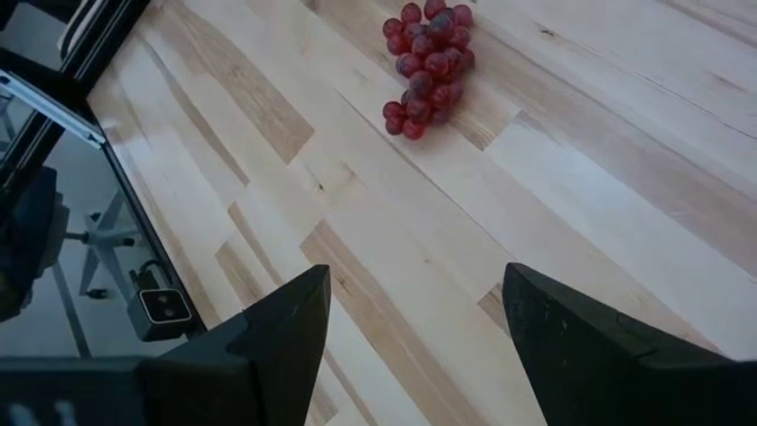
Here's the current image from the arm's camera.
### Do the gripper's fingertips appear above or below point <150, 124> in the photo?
Below.

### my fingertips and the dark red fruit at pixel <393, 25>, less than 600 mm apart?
Yes.

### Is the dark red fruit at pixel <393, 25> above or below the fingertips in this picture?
Above.

